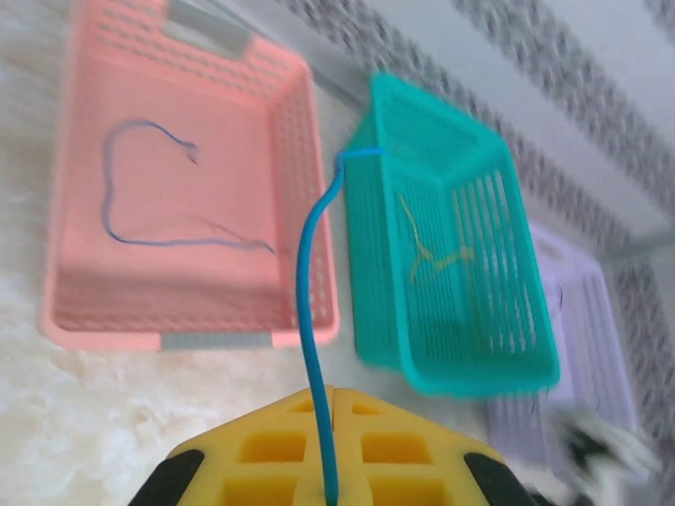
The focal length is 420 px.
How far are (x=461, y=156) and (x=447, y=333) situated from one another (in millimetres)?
258

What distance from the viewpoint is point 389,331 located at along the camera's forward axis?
1.255ft

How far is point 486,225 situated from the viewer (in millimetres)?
582

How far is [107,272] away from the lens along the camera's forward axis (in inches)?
13.02

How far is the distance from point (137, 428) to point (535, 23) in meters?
0.59

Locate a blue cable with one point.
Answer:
[304,273]

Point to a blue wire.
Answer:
[111, 199]

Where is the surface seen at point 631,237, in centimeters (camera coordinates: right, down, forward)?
(60.4, -3.8, 82.4)

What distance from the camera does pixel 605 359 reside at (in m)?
0.66

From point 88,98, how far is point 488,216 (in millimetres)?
496

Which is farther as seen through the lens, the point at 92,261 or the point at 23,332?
the point at 92,261

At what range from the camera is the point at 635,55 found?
0.51 metres

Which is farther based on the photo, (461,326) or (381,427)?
(461,326)

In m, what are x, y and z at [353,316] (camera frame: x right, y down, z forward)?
(0.026, 0.067, 0.465)

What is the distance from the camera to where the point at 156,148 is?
1.275 feet

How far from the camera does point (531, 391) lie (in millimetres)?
442

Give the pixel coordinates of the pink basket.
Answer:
[104, 328]

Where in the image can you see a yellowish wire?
(427, 251)

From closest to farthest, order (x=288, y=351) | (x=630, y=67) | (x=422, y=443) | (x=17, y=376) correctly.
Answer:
(x=422, y=443)
(x=17, y=376)
(x=288, y=351)
(x=630, y=67)

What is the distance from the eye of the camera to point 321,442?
65mm

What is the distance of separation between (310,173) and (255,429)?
345 mm
